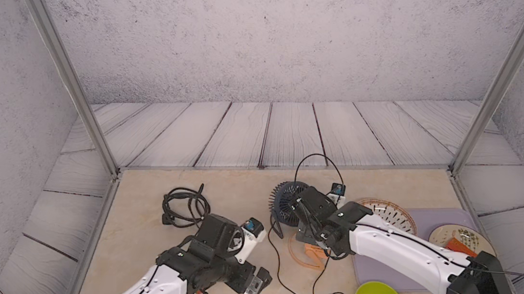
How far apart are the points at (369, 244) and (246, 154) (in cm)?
71.8
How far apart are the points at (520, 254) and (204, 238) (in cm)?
86.3
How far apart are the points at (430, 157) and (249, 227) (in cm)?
80.8
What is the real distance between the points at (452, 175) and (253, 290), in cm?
88.1
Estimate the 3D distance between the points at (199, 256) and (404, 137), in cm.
83.3
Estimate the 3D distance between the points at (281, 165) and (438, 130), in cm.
52.1
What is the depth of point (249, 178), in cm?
121.8
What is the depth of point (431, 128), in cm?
115.2
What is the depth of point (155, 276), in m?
0.55
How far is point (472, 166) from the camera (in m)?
1.19
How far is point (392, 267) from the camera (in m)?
0.58
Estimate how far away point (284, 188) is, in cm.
101.0
